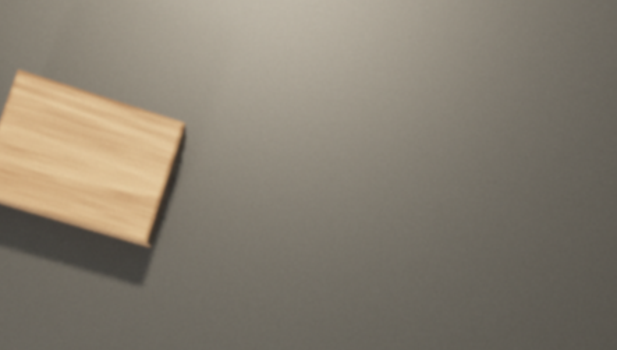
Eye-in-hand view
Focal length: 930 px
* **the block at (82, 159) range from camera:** 34.7 cm.
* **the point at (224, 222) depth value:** 38.5 cm.
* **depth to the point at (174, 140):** 35.2 cm.
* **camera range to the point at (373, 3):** 40.4 cm.
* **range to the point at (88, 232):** 37.8 cm.
